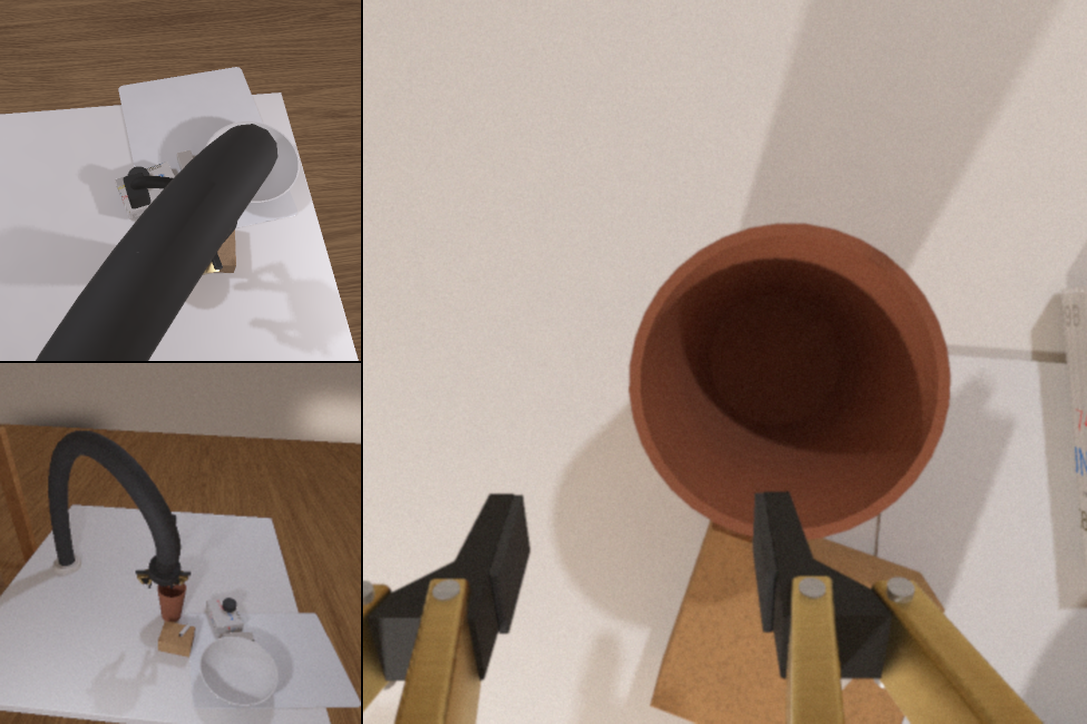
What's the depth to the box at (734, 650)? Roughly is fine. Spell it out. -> Twenty-six centimetres.
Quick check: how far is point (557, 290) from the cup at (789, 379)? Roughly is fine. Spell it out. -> Ten centimetres.
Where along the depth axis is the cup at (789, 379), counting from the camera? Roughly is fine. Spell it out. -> Twenty-nine centimetres.
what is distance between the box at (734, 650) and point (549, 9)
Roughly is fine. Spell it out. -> Twenty-five centimetres.
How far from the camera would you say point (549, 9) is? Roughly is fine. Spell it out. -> Twenty-nine centimetres.
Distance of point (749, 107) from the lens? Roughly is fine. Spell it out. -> Twenty-nine centimetres.
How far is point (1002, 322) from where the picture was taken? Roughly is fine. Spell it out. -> Twenty-nine centimetres.
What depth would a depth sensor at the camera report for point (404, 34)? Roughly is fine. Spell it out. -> Twenty-nine centimetres.
